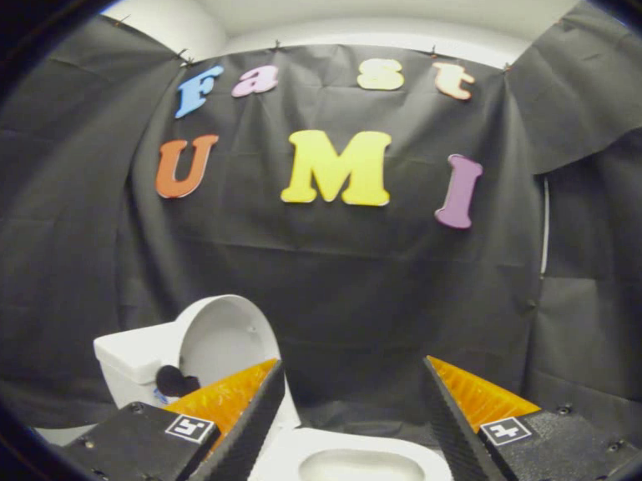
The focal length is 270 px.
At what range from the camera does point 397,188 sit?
0.923 m

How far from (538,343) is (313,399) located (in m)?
0.960

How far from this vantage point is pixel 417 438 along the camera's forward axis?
0.797 m

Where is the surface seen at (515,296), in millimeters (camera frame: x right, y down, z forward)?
(686, 221, 753)

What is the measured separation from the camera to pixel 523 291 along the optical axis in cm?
73.0

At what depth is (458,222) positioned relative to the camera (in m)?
0.881

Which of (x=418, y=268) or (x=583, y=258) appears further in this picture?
(x=418, y=268)

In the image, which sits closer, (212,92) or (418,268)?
(418,268)

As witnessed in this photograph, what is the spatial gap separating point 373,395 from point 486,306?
640mm

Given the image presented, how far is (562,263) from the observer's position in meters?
0.599

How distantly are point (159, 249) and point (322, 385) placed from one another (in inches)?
39.00

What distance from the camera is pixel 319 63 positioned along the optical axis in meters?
1.050

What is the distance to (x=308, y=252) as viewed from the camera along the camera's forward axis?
99.1cm

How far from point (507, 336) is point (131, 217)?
1743 mm

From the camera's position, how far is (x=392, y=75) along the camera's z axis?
0.972 meters

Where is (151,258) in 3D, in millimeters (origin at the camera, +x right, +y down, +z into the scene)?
(-798, 79, 1066)

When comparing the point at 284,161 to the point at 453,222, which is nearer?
the point at 453,222
